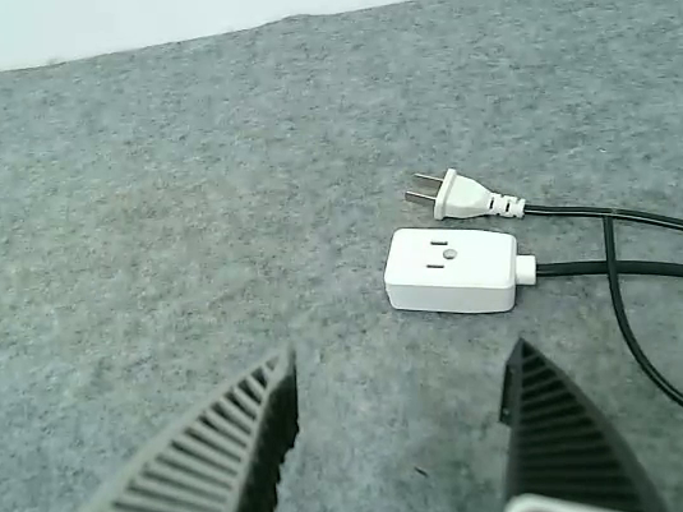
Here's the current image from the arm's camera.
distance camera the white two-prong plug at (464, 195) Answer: 10.3 in
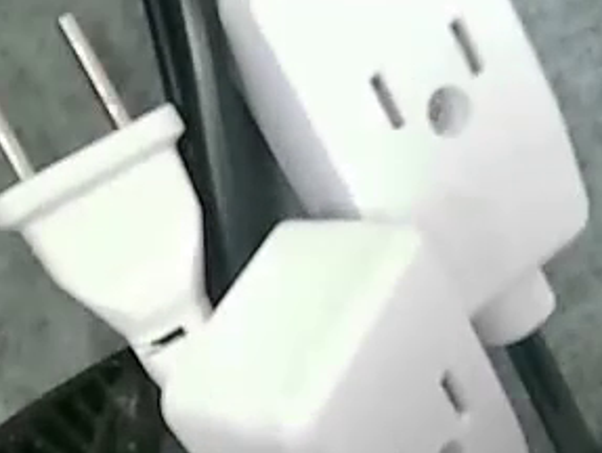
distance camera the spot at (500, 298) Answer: 4.6 in
